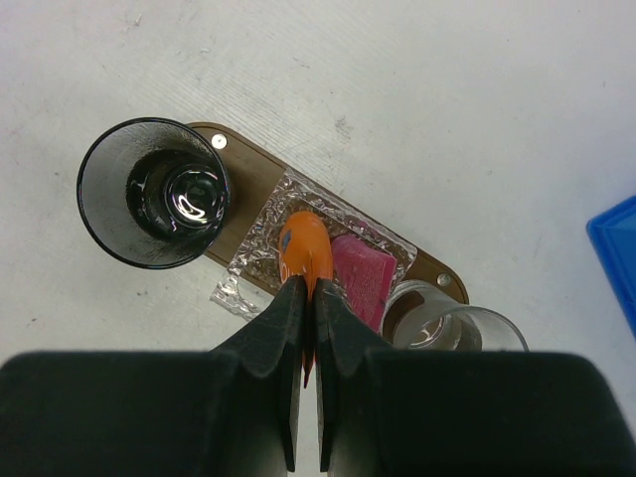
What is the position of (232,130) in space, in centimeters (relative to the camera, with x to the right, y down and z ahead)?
(-6.8, -8.6, 31.6)

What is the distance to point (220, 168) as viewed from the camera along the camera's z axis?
218mm

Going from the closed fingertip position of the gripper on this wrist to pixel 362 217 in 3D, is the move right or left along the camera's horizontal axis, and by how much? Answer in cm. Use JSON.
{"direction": "right", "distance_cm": 3.2}

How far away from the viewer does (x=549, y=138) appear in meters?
0.36

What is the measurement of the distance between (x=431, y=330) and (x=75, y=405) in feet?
1.10

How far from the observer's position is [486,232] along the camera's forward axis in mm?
366

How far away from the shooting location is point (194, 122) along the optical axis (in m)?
0.31

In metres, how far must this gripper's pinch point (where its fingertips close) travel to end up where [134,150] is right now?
0.15

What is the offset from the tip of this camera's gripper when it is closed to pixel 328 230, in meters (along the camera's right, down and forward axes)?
(0.011, -0.023, 0.098)

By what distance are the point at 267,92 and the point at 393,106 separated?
4.36 inches

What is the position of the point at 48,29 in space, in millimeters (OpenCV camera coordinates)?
(-223, -173, 322)

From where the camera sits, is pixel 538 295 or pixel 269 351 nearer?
pixel 269 351

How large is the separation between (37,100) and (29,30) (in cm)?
5.6

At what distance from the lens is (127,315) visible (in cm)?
35.6

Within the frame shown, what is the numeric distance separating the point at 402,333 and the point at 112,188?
201mm

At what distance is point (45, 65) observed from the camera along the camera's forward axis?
0.33m

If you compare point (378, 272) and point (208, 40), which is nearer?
point (378, 272)

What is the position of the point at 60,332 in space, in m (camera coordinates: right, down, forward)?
(-0.234, 0.087, 0.354)

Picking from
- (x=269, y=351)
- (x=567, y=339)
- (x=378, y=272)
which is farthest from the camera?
(x=567, y=339)

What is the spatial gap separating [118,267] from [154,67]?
0.18 metres

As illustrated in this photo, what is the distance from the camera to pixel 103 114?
1.091 feet

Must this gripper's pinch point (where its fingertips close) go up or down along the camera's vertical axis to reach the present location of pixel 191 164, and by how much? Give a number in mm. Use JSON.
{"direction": "up", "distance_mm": 73}

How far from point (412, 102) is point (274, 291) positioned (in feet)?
0.70

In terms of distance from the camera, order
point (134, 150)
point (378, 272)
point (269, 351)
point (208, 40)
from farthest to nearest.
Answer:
point (208, 40), point (134, 150), point (378, 272), point (269, 351)

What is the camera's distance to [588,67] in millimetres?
352

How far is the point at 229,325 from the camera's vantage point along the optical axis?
14.26 inches

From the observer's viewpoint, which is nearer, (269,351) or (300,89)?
(269,351)
